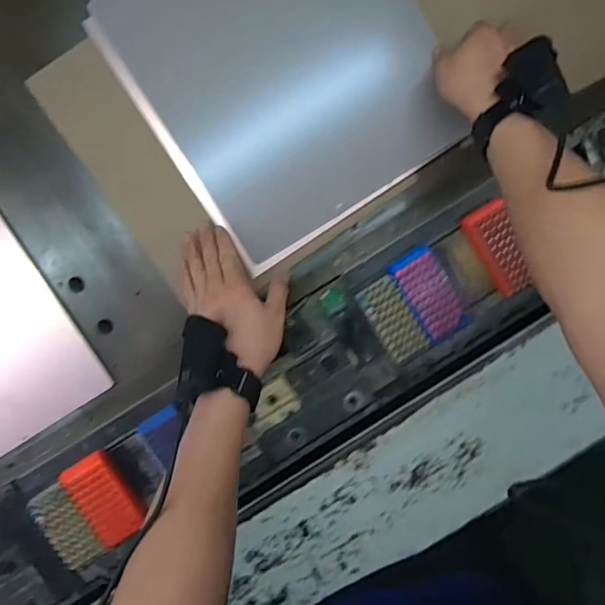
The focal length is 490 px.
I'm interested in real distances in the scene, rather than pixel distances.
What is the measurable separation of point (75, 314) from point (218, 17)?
0.404 metres

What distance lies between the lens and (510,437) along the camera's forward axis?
61.9 centimetres

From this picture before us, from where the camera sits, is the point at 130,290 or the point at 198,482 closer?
the point at 198,482

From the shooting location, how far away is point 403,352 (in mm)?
632

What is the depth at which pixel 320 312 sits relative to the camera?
0.636 metres

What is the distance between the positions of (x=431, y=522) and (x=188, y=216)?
0.495m

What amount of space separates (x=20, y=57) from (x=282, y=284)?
0.407 meters

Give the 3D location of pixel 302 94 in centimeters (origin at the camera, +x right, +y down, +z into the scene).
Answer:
(-0.2, -28.3, 64.0)

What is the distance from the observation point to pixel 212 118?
0.619 metres

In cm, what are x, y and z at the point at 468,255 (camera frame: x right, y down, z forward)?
(21.5, -6.5, 65.9)

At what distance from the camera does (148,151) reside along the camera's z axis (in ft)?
2.014

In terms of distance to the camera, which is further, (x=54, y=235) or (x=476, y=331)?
(x=476, y=331)

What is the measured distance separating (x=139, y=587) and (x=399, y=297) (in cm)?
40.5

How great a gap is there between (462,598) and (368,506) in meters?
0.162

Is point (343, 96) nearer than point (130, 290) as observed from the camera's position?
No

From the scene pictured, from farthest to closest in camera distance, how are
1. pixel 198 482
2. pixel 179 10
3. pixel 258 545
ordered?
pixel 258 545, pixel 179 10, pixel 198 482

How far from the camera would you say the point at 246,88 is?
620 mm

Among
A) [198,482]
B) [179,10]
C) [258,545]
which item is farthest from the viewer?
[258,545]

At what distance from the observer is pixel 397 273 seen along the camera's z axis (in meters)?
0.614

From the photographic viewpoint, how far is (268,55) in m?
0.608

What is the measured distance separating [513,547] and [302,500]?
26.5 centimetres

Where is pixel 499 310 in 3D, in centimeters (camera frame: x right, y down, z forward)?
(24.8, 0.6, 65.3)

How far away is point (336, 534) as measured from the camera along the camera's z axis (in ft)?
2.035
